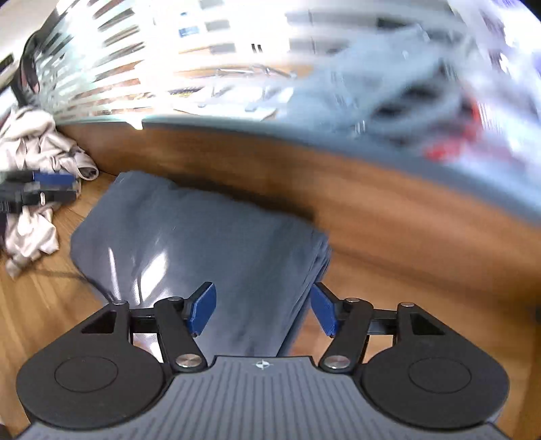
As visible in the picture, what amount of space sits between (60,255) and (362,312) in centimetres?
44.1

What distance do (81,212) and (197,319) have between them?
0.417 meters

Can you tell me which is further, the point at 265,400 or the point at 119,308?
the point at 119,308

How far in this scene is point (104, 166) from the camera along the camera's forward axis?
433 mm

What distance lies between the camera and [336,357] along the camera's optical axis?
0.182ft

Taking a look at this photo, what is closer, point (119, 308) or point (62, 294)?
point (119, 308)

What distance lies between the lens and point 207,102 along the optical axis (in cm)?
21.2

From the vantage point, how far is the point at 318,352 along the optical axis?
18.7 centimetres

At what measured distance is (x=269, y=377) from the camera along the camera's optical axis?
49 millimetres

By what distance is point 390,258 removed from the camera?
214mm

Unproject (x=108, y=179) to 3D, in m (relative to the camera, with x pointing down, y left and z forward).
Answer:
(-0.085, 0.297, 0.414)

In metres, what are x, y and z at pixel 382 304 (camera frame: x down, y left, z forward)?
(0.072, -0.108, 0.197)

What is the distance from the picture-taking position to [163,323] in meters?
0.073

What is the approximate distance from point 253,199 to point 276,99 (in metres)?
0.124

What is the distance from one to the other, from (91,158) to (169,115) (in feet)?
1.048

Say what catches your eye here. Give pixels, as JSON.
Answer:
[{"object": "dark grey garment", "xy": [210, 244]}, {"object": "wooden table", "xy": [422, 257]}]

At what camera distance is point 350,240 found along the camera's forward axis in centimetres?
23.1

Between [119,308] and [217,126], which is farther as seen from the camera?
[217,126]
